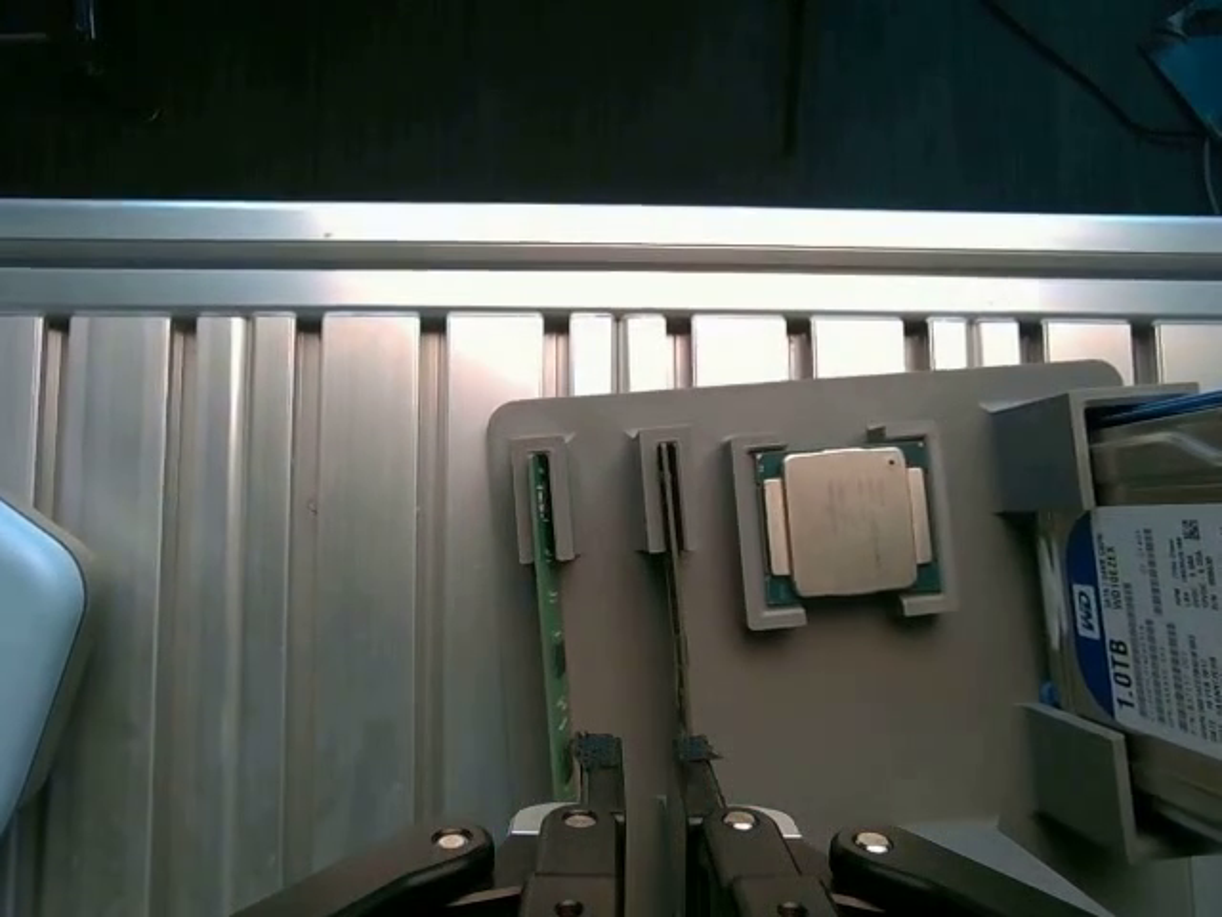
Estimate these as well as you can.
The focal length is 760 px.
1. Pulling the square silver CPU chip at (846, 495) to centre it in the picture: is the leading edge its right or left side?
(a) right
(b) left
b
2. With sorted(objs, key=lambda o: o.x), would the grey parts tray at (867, 707) appear before or after a detection at the image's centre column?
(a) after
(b) before
a
